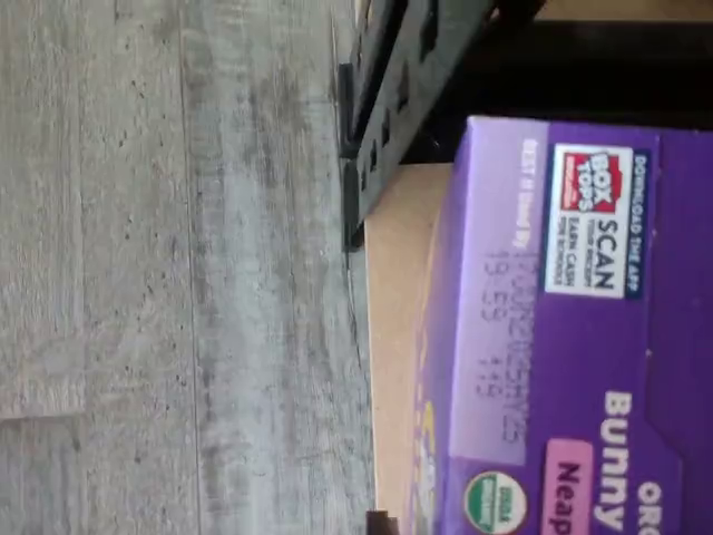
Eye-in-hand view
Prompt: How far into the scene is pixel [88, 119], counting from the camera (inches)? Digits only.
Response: 14.6

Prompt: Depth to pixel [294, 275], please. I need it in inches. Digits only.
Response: 14.9

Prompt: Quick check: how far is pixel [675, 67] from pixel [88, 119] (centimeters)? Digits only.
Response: 29.4

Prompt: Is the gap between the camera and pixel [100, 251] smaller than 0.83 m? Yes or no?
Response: Yes

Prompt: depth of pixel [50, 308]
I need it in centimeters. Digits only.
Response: 36.1

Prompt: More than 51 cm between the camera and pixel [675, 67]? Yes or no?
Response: No

